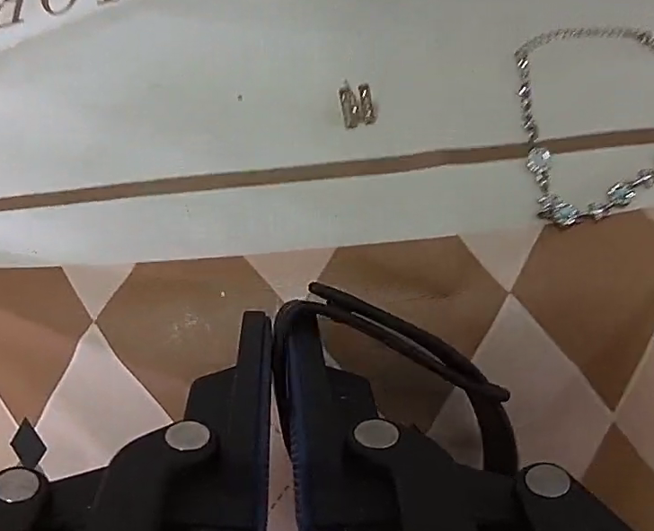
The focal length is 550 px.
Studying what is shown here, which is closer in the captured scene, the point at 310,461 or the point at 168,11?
the point at 310,461

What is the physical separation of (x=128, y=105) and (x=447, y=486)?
0.487ft

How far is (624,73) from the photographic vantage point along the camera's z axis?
153 millimetres

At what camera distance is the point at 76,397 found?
15.6 cm

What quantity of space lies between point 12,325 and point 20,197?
4.4 cm

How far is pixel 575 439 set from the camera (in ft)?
0.473

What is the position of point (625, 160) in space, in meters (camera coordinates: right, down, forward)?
(0.093, -0.029, 0.151)

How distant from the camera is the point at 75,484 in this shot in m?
0.075

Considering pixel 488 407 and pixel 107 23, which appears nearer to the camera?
pixel 488 407

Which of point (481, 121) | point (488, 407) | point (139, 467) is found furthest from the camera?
point (481, 121)

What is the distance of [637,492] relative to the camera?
0.460 ft

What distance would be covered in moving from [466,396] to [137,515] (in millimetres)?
103

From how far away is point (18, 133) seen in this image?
0.168 metres

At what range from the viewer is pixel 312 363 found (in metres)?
0.102

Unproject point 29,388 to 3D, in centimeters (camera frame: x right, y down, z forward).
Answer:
(-9.5, 4.3, 15.8)

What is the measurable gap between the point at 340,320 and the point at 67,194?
0.098m

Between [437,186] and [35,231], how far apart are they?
128 millimetres

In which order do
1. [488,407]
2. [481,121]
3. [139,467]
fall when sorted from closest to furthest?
[139,467]
[488,407]
[481,121]

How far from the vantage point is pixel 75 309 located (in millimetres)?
160

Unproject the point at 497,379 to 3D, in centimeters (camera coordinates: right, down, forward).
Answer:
(4.8, 3.3, 14.8)

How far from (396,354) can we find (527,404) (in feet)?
0.135

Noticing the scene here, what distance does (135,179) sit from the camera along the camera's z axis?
16.2cm

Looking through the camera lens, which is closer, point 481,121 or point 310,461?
point 310,461
